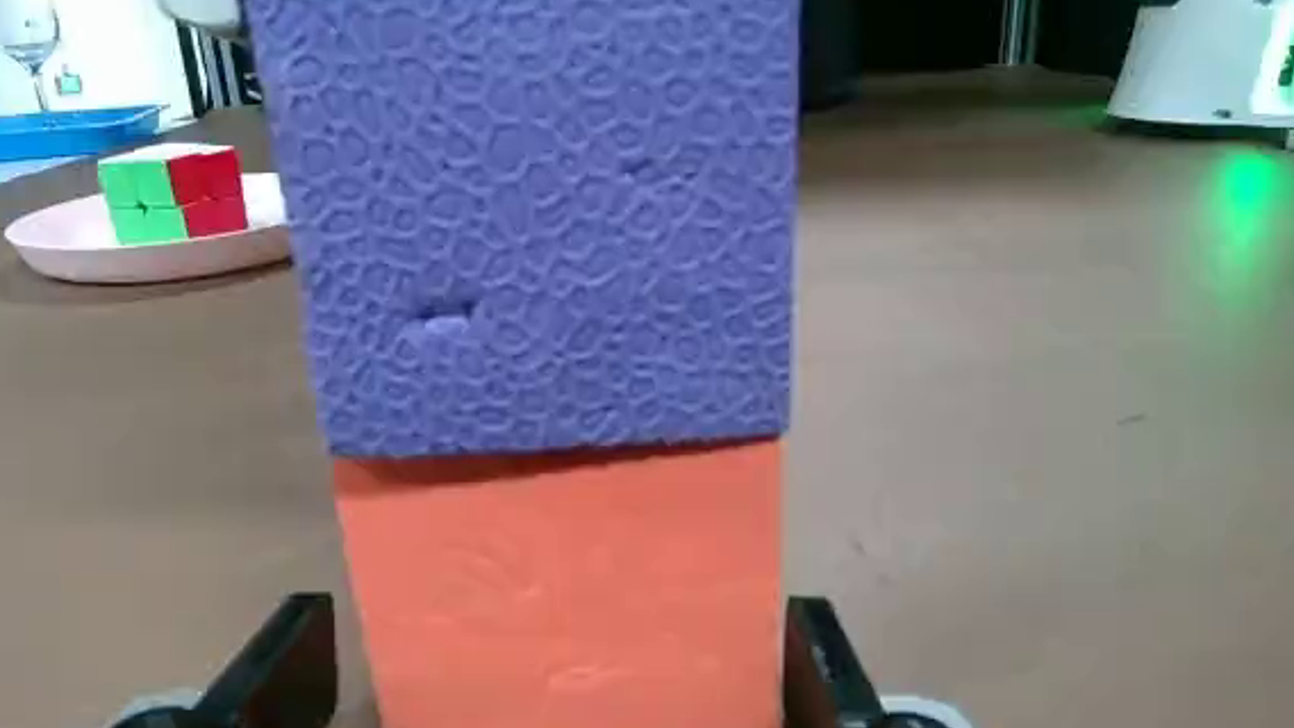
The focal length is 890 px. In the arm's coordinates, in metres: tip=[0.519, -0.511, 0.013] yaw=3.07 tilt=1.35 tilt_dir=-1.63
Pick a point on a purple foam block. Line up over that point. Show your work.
Purple foam block: at (542, 183)
Going straight down, the gripper lands at: (571, 684)
Gap right in the picture ≈ 0.007 m, ignoring height (the point only appears left of the landing spot because of the viewpoint)
Gap up in the picture ≈ -0.024 m, ignoring height (the point only appears above the landing spot because of the viewpoint)
Picture right, in the arm's axes = (cos(yaw), sin(yaw)) = (cos(3.07), sin(3.07)) = (-0.997, 0.072)
Picture up, in the arm's axes = (-sin(yaw), cos(yaw)) = (-0.072, -0.997)
Move = gap right · picture right + gap up · picture up = 0.007 · (-0.997, 0.072) + (-0.024) · (-0.072, -0.997) = (-0.005, 0.024) m
Target = tip + move = (0.519, -0.511) + (-0.005, 0.024) = (0.514, -0.487) m
Distance to move = √((-0.005)² + 0.024²) = 0.025 m
Already lined up (within 0.02 m)? 0.025 ≥ 0.02, so no
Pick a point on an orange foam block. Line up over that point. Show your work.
Orange foam block: at (560, 617)
Going straight down, the gripper lands at: (571, 684)
Gap right in the picture ≈ 0.003 m
Gap up in the picture ≈ -0.024 m, ignoring height (the point only appears above the landing spot because of the viewpoint)
Picture right, in the arm's axes = (cos(yaw), sin(yaw)) = (cos(3.07), sin(3.07)) = (-0.997, 0.072)
Picture up, in the arm's axes = (-sin(yaw), cos(yaw)) = (-0.072, -0.997)
Move = gap right · picture right + gap up · picture up = 0.003 · (-0.997, 0.072) + (-0.024) · (-0.072, -0.997) = (-0.001, 0.024) m
Target = tip + move = (0.519, -0.511) + (-0.001, 0.024) = (0.518, -0.487) m
Distance to move = √((-0.001)² + 0.024²) = 0.024 m
Already lined up (within 0.02 m)? 0.024 ≥ 0.02, so no
